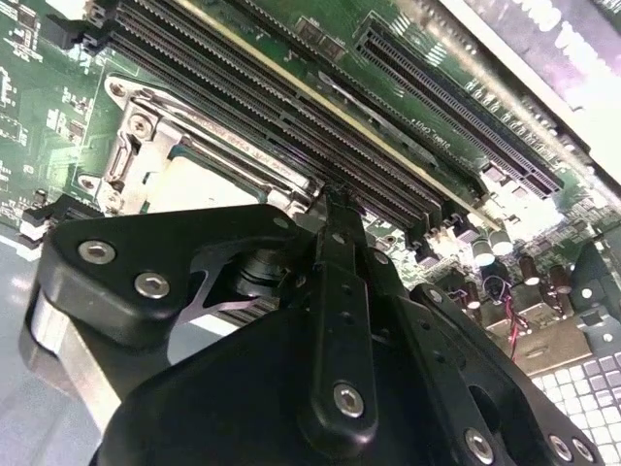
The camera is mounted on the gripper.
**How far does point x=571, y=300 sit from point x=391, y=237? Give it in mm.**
86

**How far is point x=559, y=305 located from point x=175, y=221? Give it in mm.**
174

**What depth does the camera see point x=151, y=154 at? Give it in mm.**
149

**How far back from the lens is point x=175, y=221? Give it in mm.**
90

